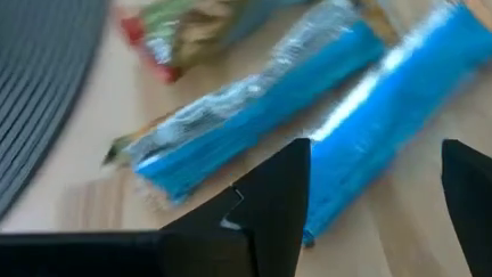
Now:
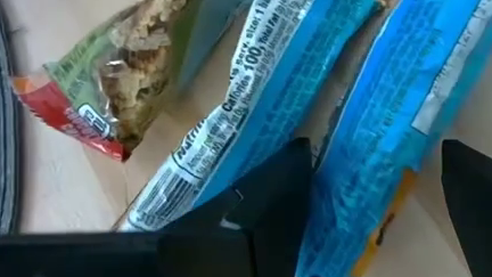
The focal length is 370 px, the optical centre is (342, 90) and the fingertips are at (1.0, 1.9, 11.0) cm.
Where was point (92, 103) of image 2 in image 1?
[165, 38]
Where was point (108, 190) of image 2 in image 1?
[146, 102]
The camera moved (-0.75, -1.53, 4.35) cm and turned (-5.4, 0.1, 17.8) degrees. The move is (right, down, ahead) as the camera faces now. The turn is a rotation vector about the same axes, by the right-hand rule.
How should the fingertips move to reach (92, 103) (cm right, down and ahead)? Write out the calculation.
In image 1: (165, 38)
Lens distortion: small
Corrected for the turn = (165, 38) rotated by (5.4, -0.1, -17.8) degrees = (149, 60)
Disparity in x = 149 - 92 = 57 px
Pixels from centre = 149 - 342 = -193 px
Depth = (focal length * move right - pixels from centre * move ahead) / disparity = (370 * (-0.75) - (-193) * 4.35) / 57 = (-277.5 - (-839.55)) / 57 = 562.05 / 57 = 9.9 cm
Right of the camera = (x - centre x) * depth / focal length = (92 - 342) * 9.9 / 370 = -6.7 cm
Down from the camera = (y - centre y) * depth / focal length = (103 - 90) * 9.9 / 370 = 0.3 cm
From the fingertips = (right, down, depth) - fingertips = (-6.7, 0.3, 9.9) - (1.0, 1.9, 11.0) = (-7.7, -1.6, -1.1) cm
Would closing now pinch that exact spot? no
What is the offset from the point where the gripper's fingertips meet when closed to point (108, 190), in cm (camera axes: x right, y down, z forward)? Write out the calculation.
In image 1: (146, 102)
Lens distortion: small
Corrected for the turn = (146, 102) rotated by (5.4, -0.1, -17.8) degrees = (154, 127)
Disparity in y = 127 - 190 = -63 px
Pixels from centre = 127 - 90 = 37 px
Depth = (focal length * move down - pixels from centre * move ahead) / disparity = (370 * (-1.53) - 37 * 4.35) / (-63) = (-566.1 - 160.95) / (-63) = -727.05 / (-63) = 11.5 cm
Right of the camera ≈ -7.4 cm
Down from the camera ≈ 3.2 cm
From the fingertips = (right, down, depth) - fingertips = (-7.4, 3.2, 11.5) - (1.0, 1.9, 11.0) = (-8.4, 1.3, 0.5) cm
Would closing now pinch that exact spot? no
